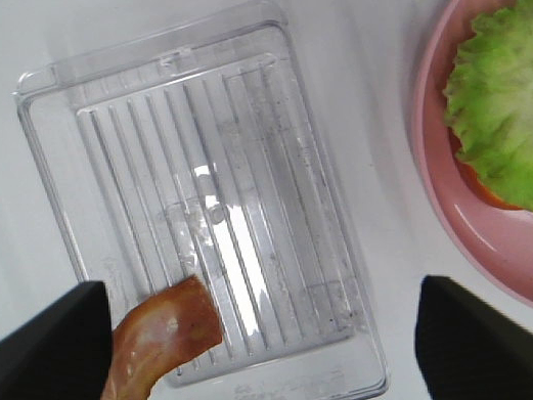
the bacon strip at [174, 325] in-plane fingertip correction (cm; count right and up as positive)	[-4.9, -10.9]
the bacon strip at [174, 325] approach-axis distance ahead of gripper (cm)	14.3
